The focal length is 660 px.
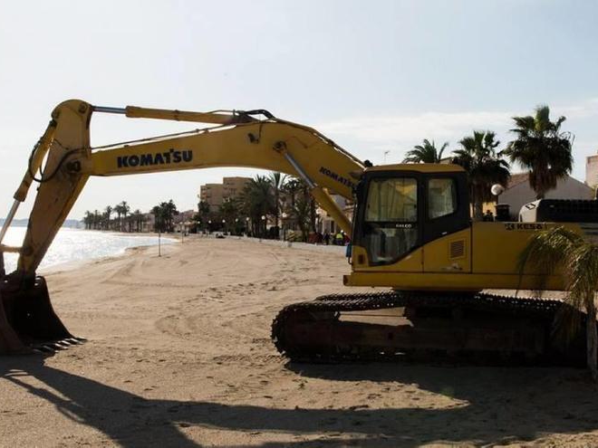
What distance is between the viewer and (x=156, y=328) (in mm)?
14630

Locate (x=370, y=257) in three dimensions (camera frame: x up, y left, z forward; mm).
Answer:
(-491, -1043, 9683)

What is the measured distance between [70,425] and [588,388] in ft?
20.3

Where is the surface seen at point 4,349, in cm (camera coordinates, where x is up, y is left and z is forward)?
(-213, 498, 1121)

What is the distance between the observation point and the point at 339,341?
33.3 ft

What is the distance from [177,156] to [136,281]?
1744cm

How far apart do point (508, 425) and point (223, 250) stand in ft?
159

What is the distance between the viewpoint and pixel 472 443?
6.30 meters

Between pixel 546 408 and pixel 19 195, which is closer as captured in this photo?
pixel 546 408

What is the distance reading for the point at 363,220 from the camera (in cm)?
973

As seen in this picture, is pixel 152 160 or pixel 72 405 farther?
pixel 152 160

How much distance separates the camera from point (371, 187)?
9.77m

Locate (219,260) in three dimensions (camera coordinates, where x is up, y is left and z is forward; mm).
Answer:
(-2201, 4817, 40145)

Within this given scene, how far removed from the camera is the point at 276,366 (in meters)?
10.2

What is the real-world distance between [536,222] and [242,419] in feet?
17.0

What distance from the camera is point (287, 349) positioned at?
10399mm

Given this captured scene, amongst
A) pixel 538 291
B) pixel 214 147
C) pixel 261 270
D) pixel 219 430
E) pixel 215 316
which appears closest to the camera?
pixel 219 430

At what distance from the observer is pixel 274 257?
4163 cm

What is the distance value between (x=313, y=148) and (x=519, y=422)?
5938mm

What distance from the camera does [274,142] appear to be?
11.5 metres

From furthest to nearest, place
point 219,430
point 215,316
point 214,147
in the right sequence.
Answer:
point 215,316 > point 214,147 > point 219,430

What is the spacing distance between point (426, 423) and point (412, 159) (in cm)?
4045
